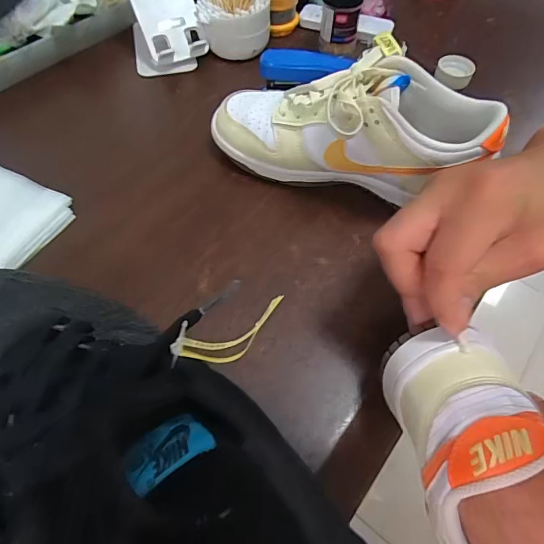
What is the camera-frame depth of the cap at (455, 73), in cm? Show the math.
Opposite edges: (437, 62), (471, 79)
Real size across the view ≈ 4.3 cm
Size in the image = √((471 − 437)² + (79 − 62)²) = 38 px
Focal length ≈ 420 px
Depth = focal length × real size ÷ size in the image = 420 × 4.3 ÷ 38 = 47.5 cm
